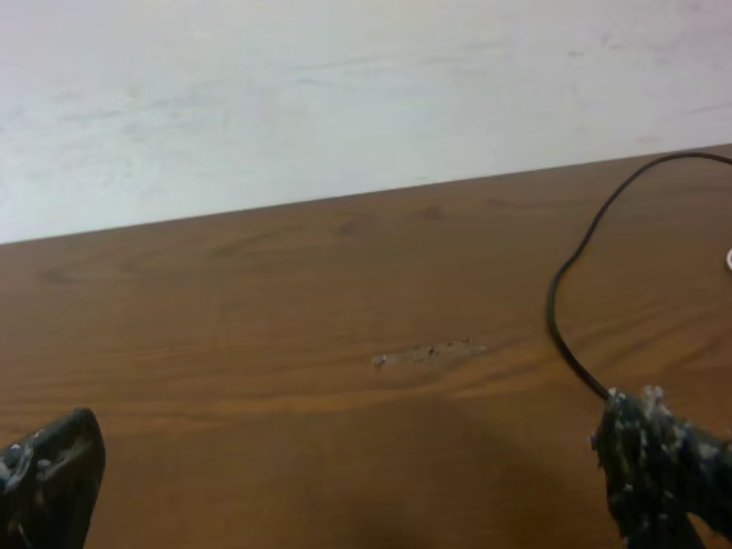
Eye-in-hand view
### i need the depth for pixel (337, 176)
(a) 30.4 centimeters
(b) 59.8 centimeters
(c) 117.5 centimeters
(b) 59.8 centimeters

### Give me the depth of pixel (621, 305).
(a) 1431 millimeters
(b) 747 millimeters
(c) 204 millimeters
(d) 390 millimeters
(d) 390 millimeters

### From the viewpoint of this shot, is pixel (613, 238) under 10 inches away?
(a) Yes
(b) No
(b) No

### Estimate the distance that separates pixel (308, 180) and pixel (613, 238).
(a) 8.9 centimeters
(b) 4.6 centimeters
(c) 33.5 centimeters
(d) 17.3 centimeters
(c) 33.5 centimeters

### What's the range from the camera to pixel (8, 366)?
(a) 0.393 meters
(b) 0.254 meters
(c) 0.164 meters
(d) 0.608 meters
(a) 0.393 meters

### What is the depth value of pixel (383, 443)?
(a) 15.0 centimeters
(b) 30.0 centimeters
(b) 30.0 centimeters

